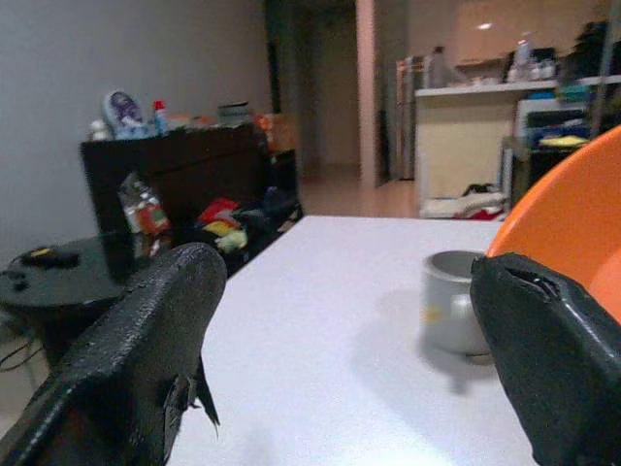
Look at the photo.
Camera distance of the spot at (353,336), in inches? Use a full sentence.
The distance between the lens and the spot at (353,336) is 17.3 in.
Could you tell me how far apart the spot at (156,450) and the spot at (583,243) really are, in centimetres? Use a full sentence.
Between the spot at (156,450) and the spot at (583,243), the distance is 18.9 cm.
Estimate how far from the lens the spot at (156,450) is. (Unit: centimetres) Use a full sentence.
In camera coordinates, the spot at (156,450) has a depth of 6.5 cm.
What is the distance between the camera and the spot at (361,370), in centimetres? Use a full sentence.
Relative to the camera, the spot at (361,370) sits at a depth of 38.3 cm.
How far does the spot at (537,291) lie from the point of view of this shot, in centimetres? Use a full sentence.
From the lens, the spot at (537,291) is about 7.5 cm away.
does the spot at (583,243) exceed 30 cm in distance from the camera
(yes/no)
no
